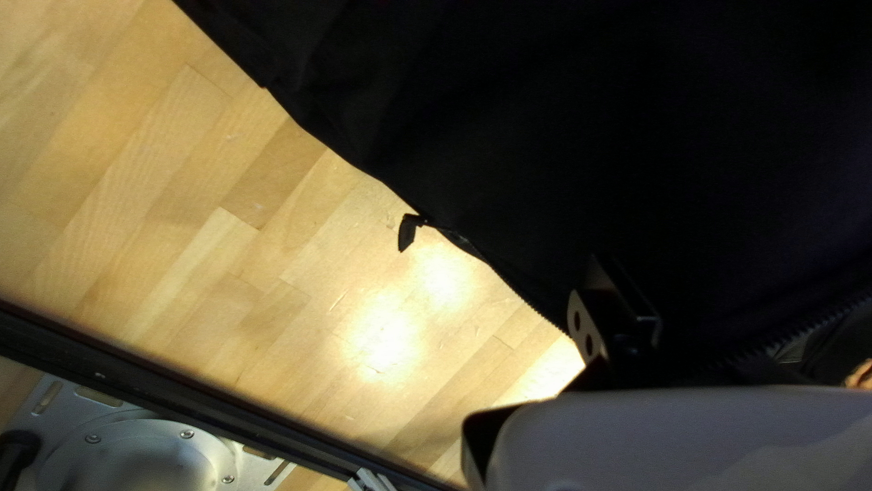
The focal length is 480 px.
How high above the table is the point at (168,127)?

0.0 cm

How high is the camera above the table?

29.5 cm

